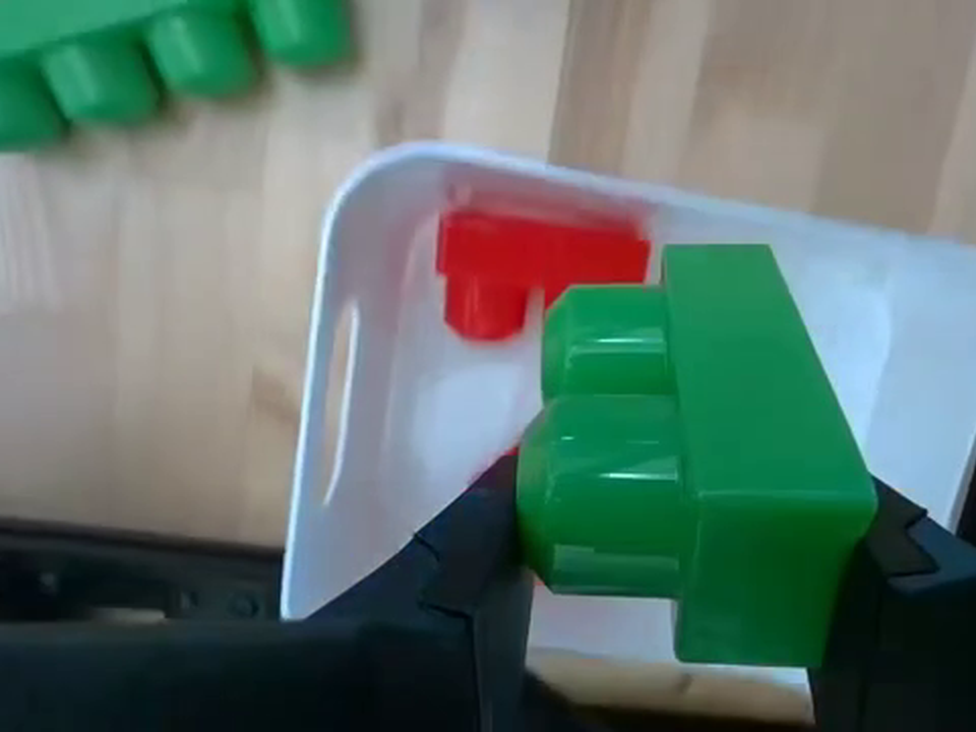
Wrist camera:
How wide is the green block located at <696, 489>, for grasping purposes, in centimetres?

around 3.9 cm

